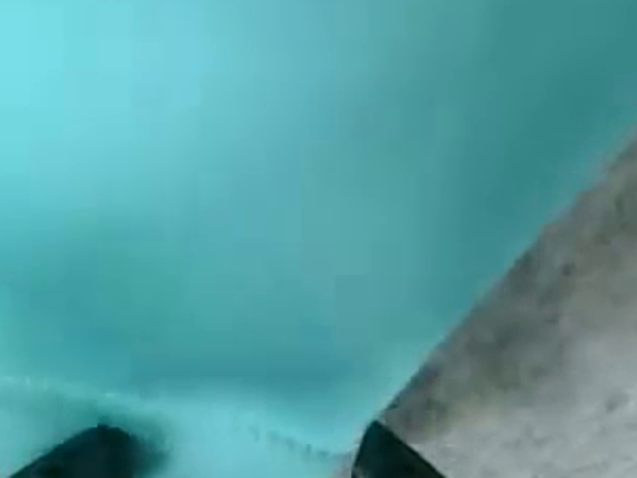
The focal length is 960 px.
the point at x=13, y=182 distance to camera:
0.101 m
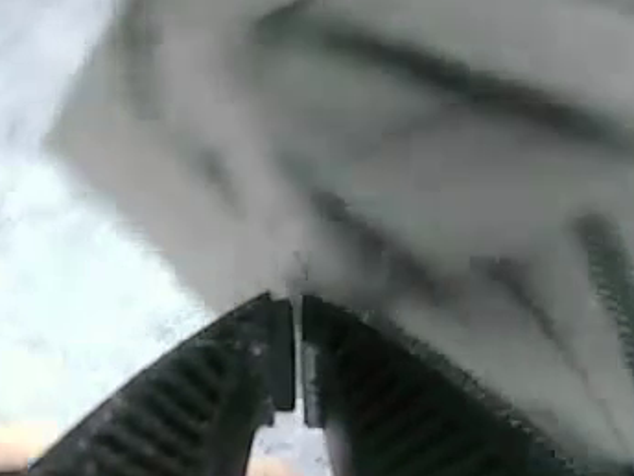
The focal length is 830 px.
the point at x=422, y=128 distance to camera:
0.117 m
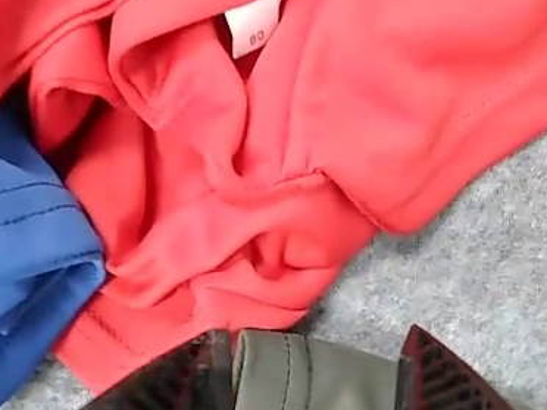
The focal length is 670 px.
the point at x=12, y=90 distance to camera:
0.155 m
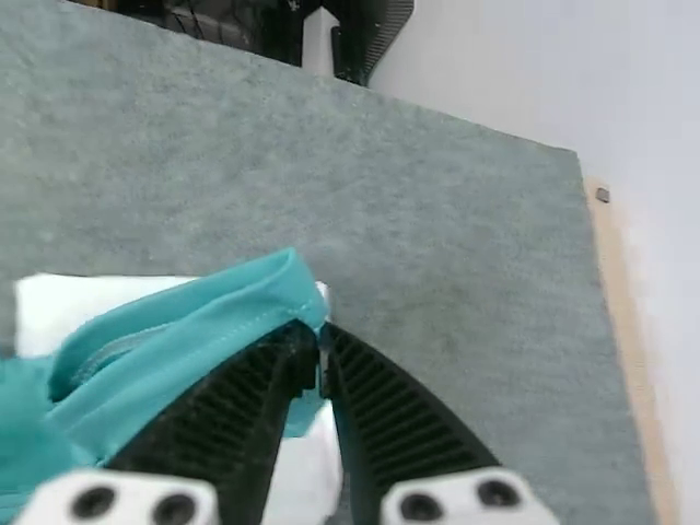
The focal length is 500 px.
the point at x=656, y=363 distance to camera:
0.442 m
